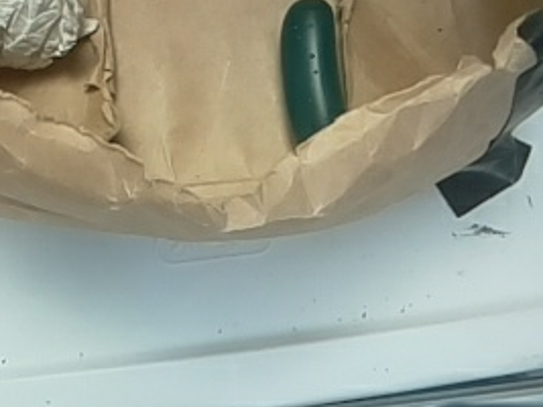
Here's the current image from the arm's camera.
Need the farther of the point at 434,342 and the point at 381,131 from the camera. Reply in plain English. Farther: the point at 434,342
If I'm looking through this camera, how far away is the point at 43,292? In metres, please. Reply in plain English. The depth is 0.273 m.
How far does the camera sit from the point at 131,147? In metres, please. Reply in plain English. I'd estimate 0.282 m.
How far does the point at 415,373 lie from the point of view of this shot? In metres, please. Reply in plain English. I'd say 0.296 m.
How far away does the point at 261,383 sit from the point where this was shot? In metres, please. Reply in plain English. I'd say 0.284 m.
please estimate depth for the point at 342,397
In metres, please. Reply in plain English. Depth: 0.289 m.
